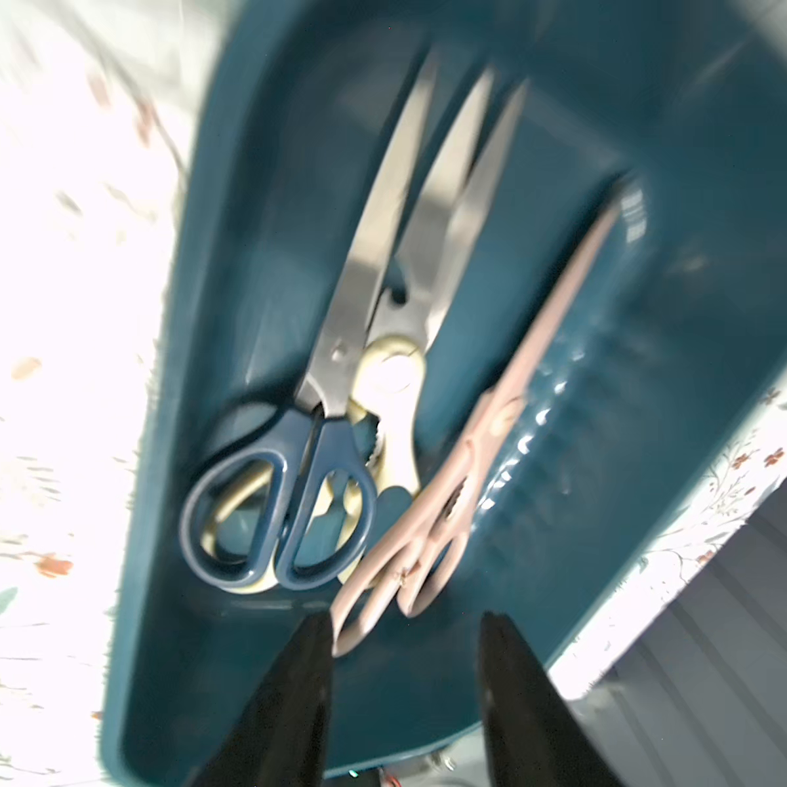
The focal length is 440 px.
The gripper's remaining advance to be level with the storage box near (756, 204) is 7.2cm.
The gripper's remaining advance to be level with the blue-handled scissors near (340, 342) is 6.9cm.
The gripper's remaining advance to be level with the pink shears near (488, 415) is 8.8cm.
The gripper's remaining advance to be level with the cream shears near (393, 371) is 7.7cm.
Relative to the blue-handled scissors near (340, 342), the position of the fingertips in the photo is lower.
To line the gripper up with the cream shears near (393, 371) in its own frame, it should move 0.8cm to the left and 2.3cm up.
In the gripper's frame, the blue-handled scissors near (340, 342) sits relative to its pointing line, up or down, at 3.6cm up.
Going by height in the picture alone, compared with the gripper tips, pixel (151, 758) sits lower.
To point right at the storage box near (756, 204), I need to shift 9.7cm to the right and 7.5cm up.
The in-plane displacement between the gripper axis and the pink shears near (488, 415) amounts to 2.9cm to the right and 0.0cm up.
